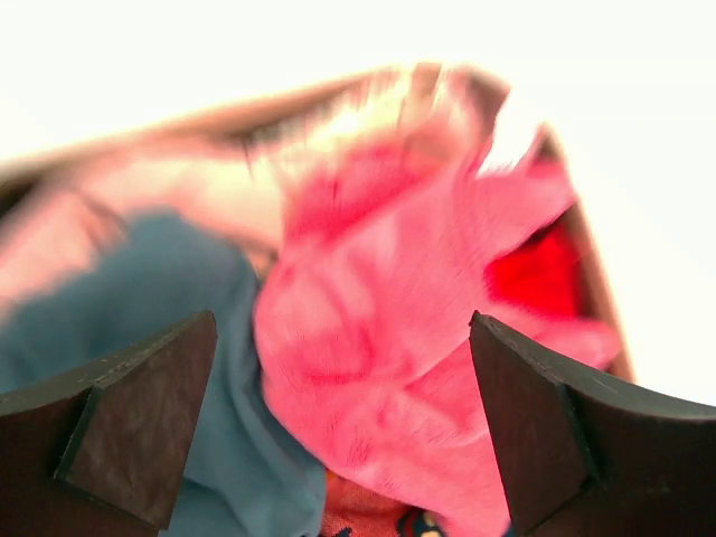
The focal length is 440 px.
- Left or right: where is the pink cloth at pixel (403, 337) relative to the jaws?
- right
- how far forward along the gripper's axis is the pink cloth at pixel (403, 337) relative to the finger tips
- 4.1 centimeters
